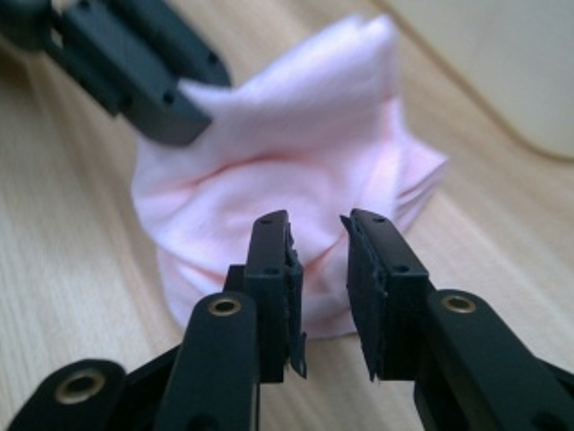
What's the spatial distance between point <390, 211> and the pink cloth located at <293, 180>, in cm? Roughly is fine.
3 cm
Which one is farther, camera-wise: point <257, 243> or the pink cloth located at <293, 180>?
the pink cloth located at <293, 180>
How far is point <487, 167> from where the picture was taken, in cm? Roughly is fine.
15 cm
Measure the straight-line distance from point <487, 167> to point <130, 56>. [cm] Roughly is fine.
13 cm
